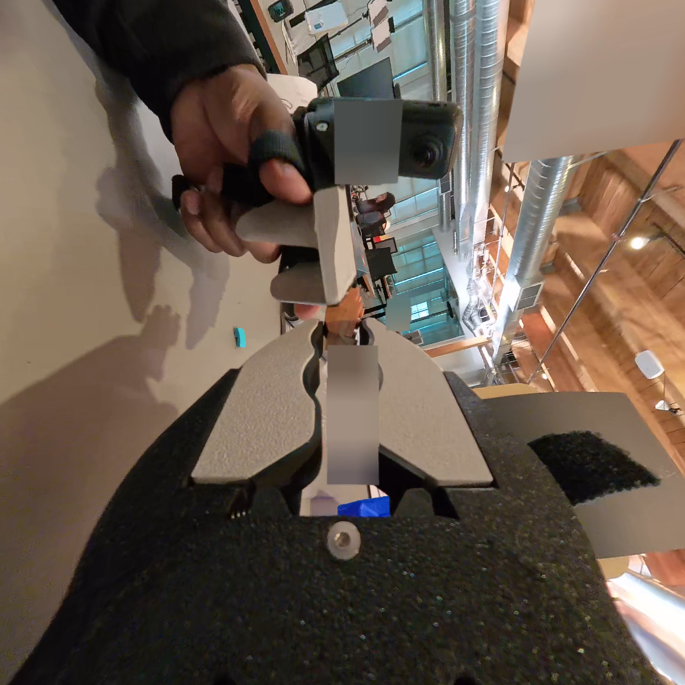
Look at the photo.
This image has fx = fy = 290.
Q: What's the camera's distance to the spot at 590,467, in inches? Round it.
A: 3 in, roughly.
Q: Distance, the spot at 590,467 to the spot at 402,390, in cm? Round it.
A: 6 cm or so.
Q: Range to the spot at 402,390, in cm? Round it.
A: Estimated at 9 cm.
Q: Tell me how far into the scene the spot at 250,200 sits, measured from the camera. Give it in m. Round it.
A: Around 0.17 m.
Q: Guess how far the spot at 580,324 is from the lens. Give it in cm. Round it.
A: Looks like 423 cm.
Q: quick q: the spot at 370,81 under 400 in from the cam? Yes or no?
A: Yes
